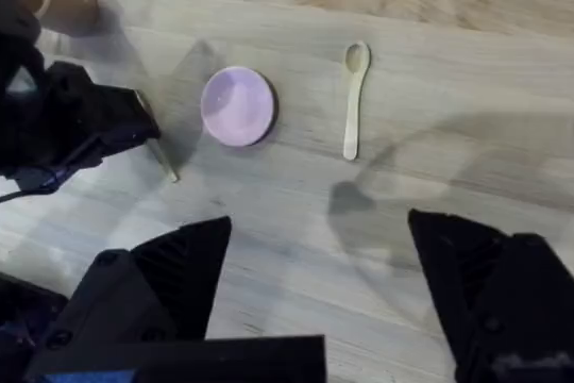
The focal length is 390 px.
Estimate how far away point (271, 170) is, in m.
0.400
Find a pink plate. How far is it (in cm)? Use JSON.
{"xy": [237, 100], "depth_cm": 39.6}
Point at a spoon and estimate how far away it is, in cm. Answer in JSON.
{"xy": [357, 57], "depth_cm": 36.4}
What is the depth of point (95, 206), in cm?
46.2
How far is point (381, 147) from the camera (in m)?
0.369
